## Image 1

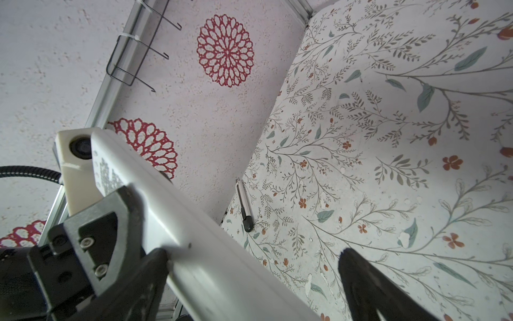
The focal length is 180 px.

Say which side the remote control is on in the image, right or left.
left
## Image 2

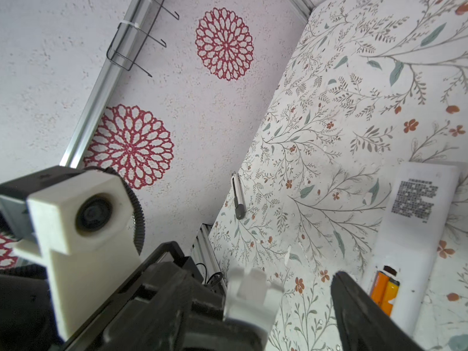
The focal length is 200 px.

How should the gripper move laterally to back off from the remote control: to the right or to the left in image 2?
left
